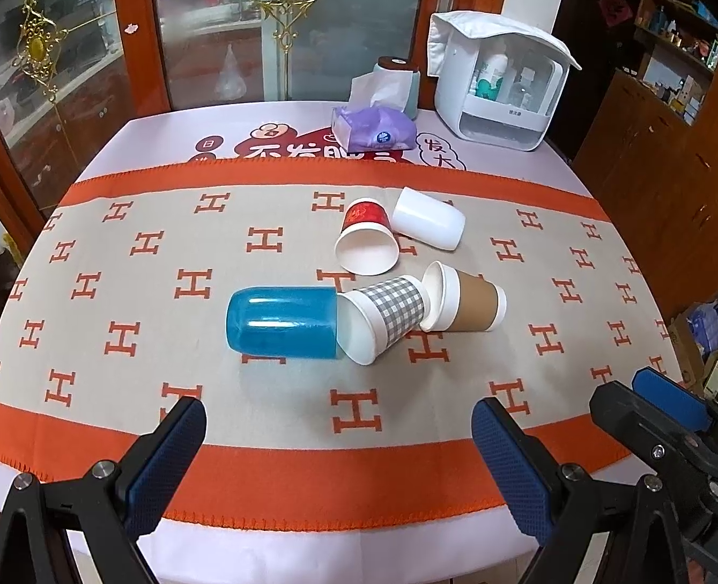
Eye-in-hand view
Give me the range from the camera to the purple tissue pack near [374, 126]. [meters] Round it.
Roughly 0.54 m.

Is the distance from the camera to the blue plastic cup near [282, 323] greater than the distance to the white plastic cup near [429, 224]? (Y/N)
N.

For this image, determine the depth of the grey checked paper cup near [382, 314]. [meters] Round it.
About 0.29 m.

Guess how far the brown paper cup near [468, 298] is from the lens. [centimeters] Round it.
The depth is 33 cm.

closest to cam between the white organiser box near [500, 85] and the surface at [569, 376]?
The surface at [569, 376] is in front.

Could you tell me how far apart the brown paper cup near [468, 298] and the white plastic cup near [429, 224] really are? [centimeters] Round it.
approx 13 cm

